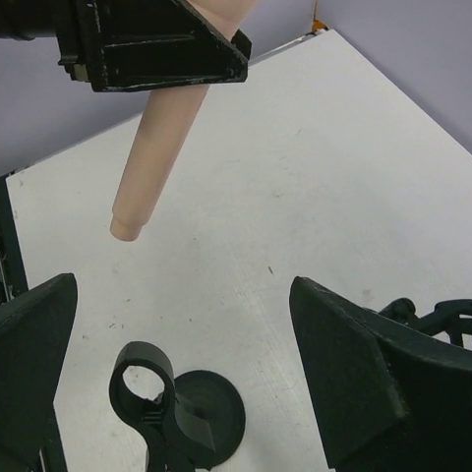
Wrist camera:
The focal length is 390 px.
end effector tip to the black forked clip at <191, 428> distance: 17.8 centimeters
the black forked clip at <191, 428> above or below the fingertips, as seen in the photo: below
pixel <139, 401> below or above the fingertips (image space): below
